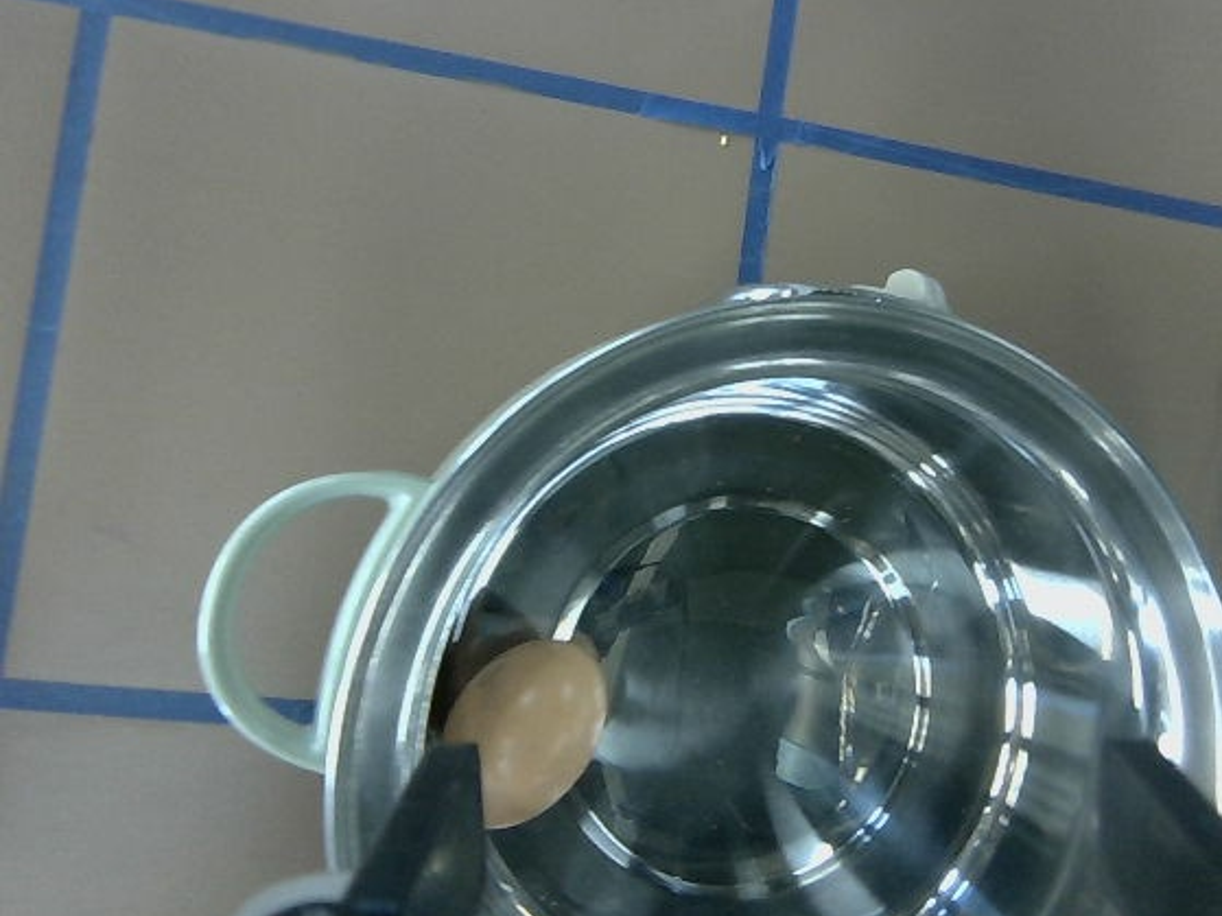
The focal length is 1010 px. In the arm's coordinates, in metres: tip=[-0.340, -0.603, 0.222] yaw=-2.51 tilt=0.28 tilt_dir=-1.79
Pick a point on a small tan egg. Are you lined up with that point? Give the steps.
Small tan egg: pixel (532, 711)
Where the gripper would land: (625, 617)
Offset right in the picture ~ -0.033 m
Offset up in the picture ~ -0.021 m
Picture right, in the arm's axes = (cos(yaw), sin(yaw)) = (cos(-2.51), sin(-2.51)) = (-0.807, -0.590)
Picture up, in the arm's axes = (-sin(yaw), cos(yaw)) = (0.590, -0.807)
Move = offset right * picture right + offset up * picture up = -0.033 * (-0.807, -0.590) + (-0.021) * (0.590, -0.807) = (0.014, 0.036) m
Goal = tip + move = (-0.340, -0.603) + (0.014, 0.036) = (-0.326, -0.567) m
Distance to move = sqrt(0.014**2 + 0.036**2) = 0.039 m
Lined up (within 0.02 m)? 0.039 >= 0.02, so no
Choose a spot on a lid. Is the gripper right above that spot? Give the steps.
Lid: pixel (866, 565)
Where the gripper would land: (625, 617)
Offset right in the picture ~ 0.085 m
Offset up in the picture ~ 0.016 m
Picture right, in the arm's axes = (cos(yaw), sin(yaw)) = (cos(-2.51), sin(-2.51)) = (-0.807, -0.590)
Picture up, in the arm's axes = (-sin(yaw), cos(yaw)) = (0.590, -0.807)
Move = offset right * picture right + offset up * picture up = 0.085 * (-0.807, -0.590) + 0.016 * (0.590, -0.807) = (-0.059, -0.063) m
Goal = tip + move = (-0.340, -0.603) + (-0.059, -0.063) = (-0.399, -0.666) m
Distance to move = sqrt((-0.059)**2 + (-0.063)**2) = 0.086 m
Lined up (within 0.02 m)? 0.086 >= 0.02, so no
